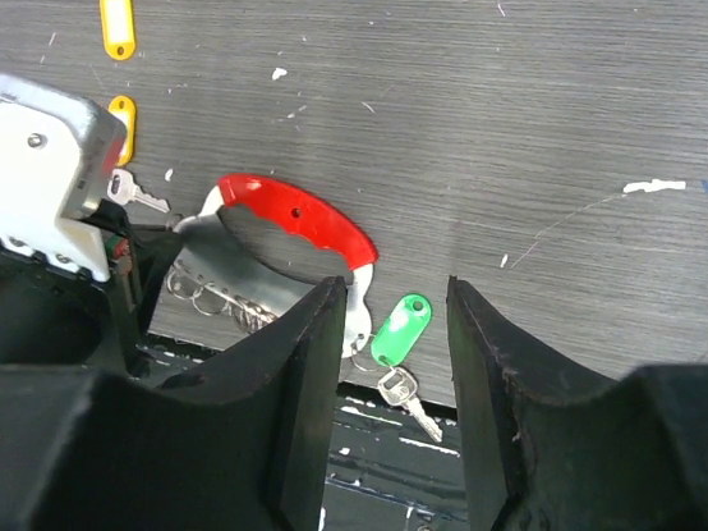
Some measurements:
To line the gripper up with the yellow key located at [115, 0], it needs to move 19.5 cm left.
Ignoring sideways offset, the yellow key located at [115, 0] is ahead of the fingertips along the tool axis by 25.8 cm.
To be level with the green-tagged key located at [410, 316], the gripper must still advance 7.5 cm.
